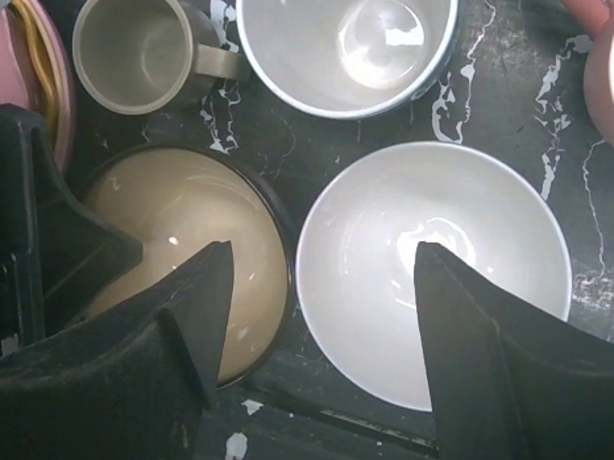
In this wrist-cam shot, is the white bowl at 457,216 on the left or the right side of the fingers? right
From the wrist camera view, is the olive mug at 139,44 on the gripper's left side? yes
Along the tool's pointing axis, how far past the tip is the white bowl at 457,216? approximately 6.5 centimetres
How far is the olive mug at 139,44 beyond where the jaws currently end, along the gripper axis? approximately 18.3 centimetres
